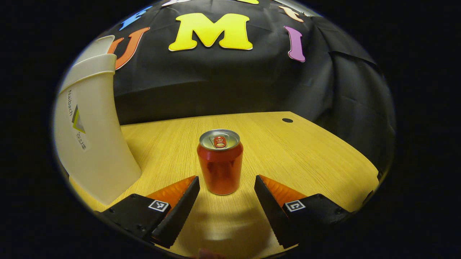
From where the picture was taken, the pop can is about 12 cm away.
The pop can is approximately 5 cm in width.
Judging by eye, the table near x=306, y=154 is 25 cm from the camera.
